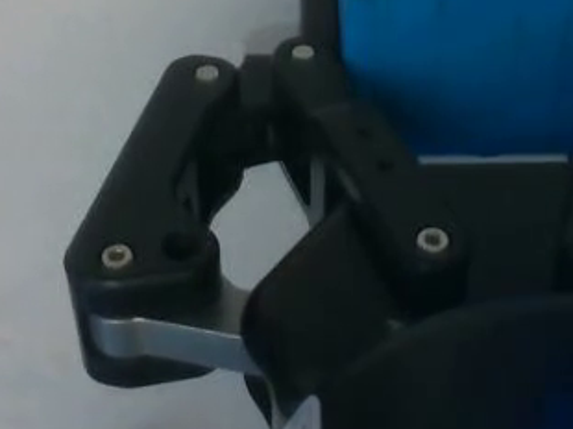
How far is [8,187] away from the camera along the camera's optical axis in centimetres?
35.0

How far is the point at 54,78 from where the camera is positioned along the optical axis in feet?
1.053

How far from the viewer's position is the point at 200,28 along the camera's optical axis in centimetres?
30.8

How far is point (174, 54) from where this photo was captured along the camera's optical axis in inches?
12.38

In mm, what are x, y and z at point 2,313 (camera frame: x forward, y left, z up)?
(390, 97, -33)

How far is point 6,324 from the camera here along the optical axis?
39.3 cm

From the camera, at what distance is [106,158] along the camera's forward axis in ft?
1.119

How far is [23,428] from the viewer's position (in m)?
0.433

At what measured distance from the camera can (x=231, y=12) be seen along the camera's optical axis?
0.304m

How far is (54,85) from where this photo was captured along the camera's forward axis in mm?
323
